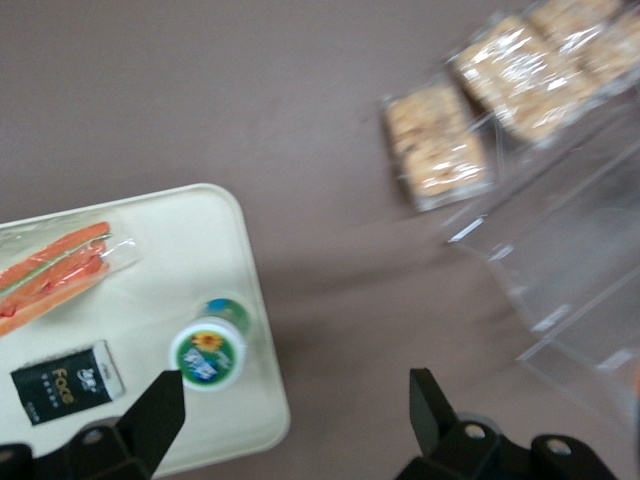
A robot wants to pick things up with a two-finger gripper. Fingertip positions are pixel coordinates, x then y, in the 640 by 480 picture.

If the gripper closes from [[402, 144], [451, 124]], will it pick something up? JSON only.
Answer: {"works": false, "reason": "too_narrow"}

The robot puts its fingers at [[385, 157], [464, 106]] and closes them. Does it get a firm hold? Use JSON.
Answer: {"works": true}

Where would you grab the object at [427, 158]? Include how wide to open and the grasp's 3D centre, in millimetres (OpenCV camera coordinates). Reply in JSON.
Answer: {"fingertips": [[386, 164], [472, 124]], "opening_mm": 87, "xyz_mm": [95, -87, 348]}

